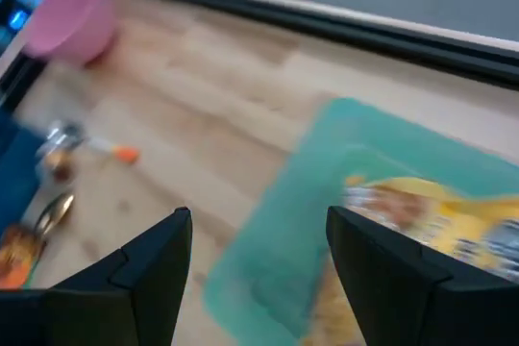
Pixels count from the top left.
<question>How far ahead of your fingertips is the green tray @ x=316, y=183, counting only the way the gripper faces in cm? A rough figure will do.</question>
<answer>Approximately 17 centimeters.</answer>
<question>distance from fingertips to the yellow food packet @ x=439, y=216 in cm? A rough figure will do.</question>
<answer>13 centimeters, roughly.</answer>
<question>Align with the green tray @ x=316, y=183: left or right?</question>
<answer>right</answer>
